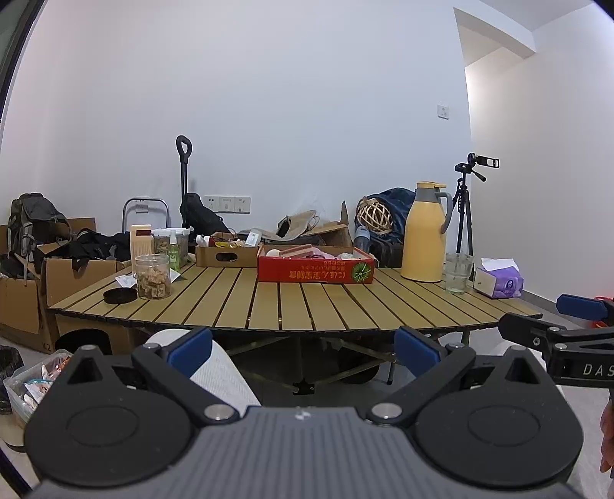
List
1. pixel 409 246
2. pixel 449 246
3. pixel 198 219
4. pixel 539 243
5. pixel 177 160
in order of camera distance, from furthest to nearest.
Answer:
pixel 539 243 > pixel 449 246 > pixel 177 160 > pixel 198 219 > pixel 409 246

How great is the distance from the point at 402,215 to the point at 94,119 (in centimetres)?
190.3

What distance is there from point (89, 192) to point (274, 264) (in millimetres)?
1414

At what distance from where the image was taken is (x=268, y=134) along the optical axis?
1.442 m

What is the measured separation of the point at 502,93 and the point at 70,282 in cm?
375.1

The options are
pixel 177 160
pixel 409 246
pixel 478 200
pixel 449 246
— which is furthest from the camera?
pixel 478 200

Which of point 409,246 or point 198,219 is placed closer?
point 409,246

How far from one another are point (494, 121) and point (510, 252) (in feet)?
4.654

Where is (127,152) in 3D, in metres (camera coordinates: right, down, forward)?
(-1.020, -0.609, 1.348)

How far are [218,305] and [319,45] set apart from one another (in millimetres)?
1609

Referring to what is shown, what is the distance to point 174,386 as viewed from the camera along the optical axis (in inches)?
2.64

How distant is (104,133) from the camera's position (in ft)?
4.255

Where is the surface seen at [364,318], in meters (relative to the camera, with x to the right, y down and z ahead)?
(0.118, 0.117, 0.548)

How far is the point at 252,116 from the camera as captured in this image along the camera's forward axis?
4.633 feet

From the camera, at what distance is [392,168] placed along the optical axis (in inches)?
60.61

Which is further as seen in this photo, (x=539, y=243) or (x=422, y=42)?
(x=539, y=243)

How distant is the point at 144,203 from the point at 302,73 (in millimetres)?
1165

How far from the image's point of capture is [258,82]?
1380 mm

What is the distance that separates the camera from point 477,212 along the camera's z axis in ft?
8.775

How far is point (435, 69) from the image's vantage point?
4.783 ft

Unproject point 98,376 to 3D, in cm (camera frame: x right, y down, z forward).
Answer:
(-6.6, 3.8, 6.8)

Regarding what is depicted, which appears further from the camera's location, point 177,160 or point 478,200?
point 478,200

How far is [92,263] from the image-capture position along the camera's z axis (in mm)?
844
